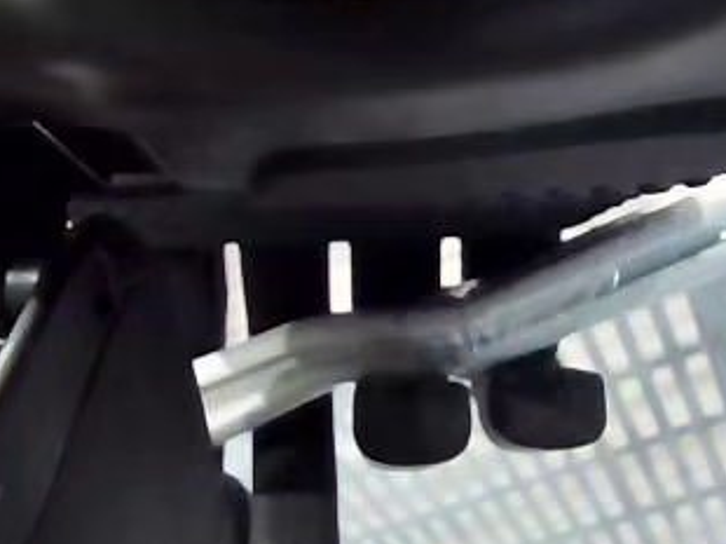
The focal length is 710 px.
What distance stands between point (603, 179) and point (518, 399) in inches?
2.54

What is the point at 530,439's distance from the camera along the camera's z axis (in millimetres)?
121

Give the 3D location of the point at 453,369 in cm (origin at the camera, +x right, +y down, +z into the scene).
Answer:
(1.4, 1.5, 11.3)

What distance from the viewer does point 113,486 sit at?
59 mm

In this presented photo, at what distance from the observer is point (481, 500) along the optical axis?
0.36 meters

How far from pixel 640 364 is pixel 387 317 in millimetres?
246

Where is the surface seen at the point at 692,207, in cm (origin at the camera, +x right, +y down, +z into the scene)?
(4.5, -0.9, 10.6)

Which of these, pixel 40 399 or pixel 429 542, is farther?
pixel 429 542

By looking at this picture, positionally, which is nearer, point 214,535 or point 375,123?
point 375,123

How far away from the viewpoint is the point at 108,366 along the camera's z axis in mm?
59

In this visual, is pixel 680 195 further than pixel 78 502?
Yes

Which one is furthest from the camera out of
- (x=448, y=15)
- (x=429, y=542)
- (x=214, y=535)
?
(x=429, y=542)

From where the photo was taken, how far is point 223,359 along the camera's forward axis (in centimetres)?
10.7

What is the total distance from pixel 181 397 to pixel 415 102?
4.1 centimetres

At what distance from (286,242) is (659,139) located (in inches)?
1.49

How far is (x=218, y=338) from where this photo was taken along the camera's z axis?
0.378ft

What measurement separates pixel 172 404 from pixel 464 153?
0.04 metres

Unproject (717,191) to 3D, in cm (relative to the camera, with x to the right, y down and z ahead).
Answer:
(4.8, -1.1, 10.5)

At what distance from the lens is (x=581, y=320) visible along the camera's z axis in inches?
4.33

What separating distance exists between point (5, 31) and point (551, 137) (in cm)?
4.0

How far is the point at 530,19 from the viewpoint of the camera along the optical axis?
4.9cm

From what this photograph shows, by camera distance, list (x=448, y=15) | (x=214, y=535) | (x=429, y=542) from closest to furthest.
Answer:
1. (x=448, y=15)
2. (x=214, y=535)
3. (x=429, y=542)

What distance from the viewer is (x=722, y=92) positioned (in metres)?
0.06
